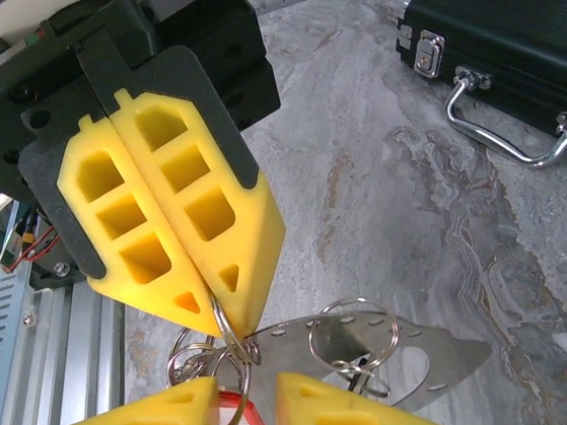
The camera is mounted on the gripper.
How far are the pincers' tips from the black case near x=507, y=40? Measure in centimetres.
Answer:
From the end effector fingertips to the black case near x=507, y=40 it is 36.1 centimetres.
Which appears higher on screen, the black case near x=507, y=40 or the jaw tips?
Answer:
The black case near x=507, y=40 is higher in the photo.
